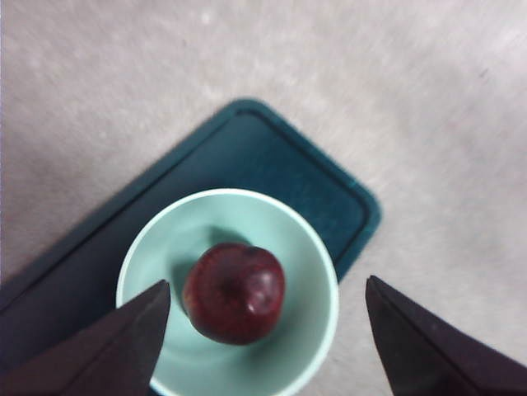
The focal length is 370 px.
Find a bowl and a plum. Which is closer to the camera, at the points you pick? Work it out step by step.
Bowl: at (313, 247), depth ≈ 23.8 cm
Plum: at (234, 293), depth ≈ 20.6 cm
Comparison: 20.6 < 23.8
Answer: plum
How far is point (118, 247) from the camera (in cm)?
26.2
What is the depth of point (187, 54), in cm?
34.5
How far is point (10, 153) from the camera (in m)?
0.274
